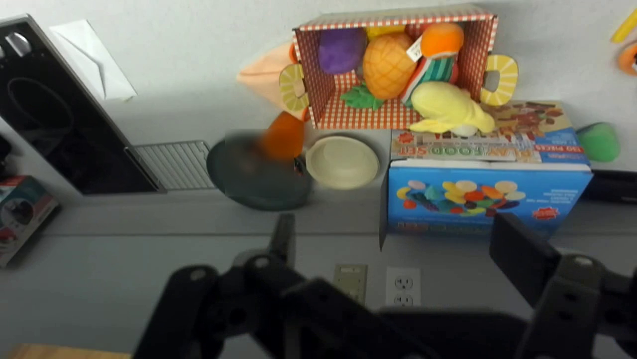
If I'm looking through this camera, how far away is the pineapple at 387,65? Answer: Roughly 53.6 centimeters.
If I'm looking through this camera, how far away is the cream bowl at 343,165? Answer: Roughly 83.8 centimeters.
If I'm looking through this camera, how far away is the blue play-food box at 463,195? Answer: Roughly 60.1 centimeters.
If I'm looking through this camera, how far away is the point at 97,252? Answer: Roughly 103.8 centimeters.
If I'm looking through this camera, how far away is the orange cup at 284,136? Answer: Roughly 72.1 centimeters.
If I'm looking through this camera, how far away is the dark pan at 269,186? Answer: Roughly 92.8 centimeters.
